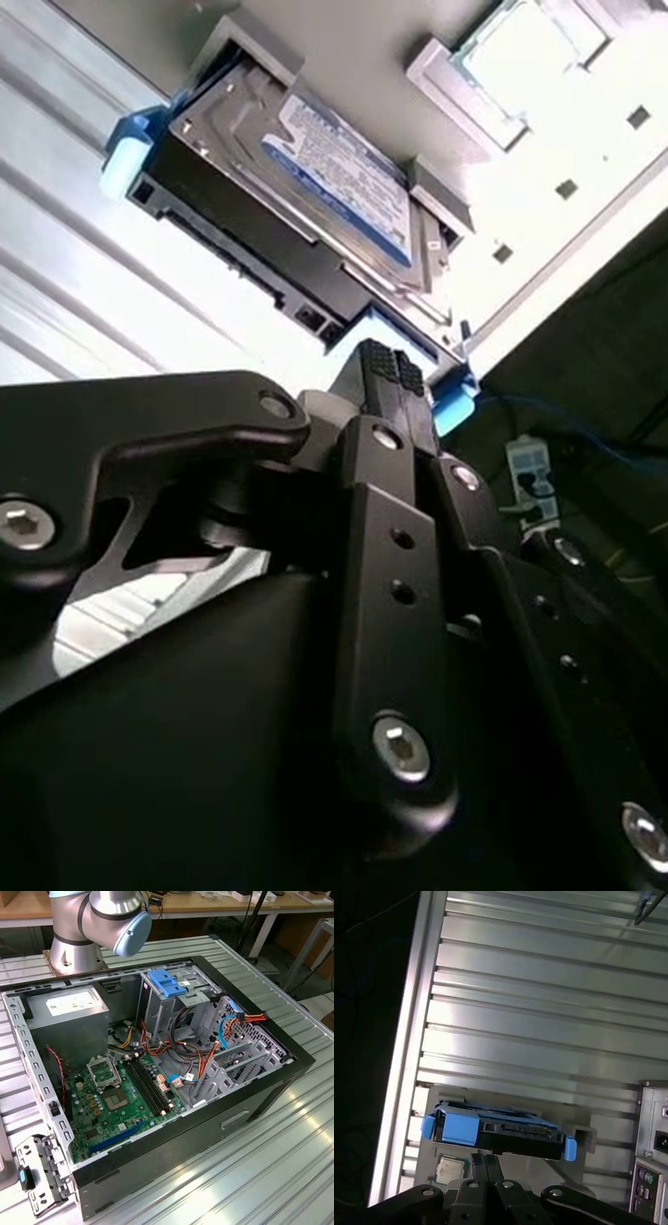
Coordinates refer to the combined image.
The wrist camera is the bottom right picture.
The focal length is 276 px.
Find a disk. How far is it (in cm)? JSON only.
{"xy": [500, 1134], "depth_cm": 21.2}
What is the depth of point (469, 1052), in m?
0.371
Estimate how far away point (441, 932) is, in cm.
37.8
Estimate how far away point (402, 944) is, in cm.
121.1
